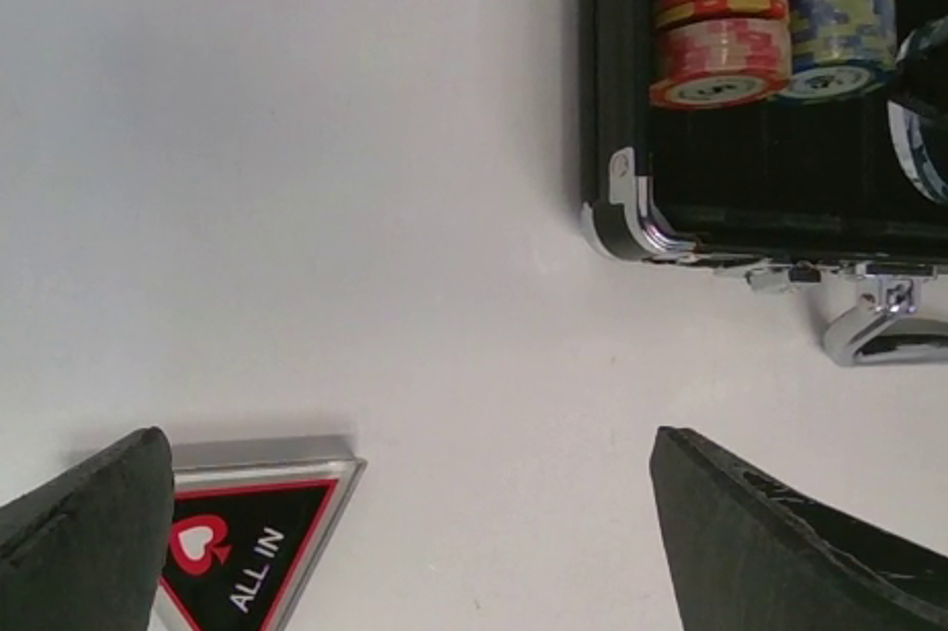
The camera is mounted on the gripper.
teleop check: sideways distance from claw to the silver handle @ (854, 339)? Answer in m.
Best guess: 0.145m to the right.
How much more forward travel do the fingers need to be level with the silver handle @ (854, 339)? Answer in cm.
Roughly 10.4cm ahead of the tips.
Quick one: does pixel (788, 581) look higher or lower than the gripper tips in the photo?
Pixel (788, 581) is lower in the photo.
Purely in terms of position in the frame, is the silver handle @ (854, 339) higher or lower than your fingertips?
In the frame, the silver handle @ (854, 339) appears higher than the fingertips.
